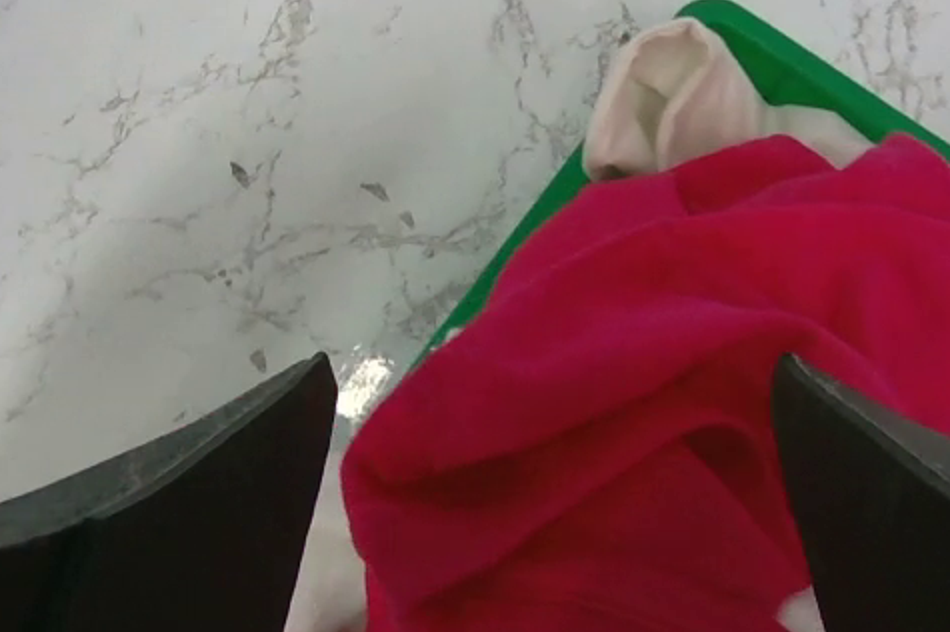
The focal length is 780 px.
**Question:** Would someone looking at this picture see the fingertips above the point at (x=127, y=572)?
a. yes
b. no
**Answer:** a

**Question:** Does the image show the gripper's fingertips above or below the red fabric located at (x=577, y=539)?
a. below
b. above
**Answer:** b

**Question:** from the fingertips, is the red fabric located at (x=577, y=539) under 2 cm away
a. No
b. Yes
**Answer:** a

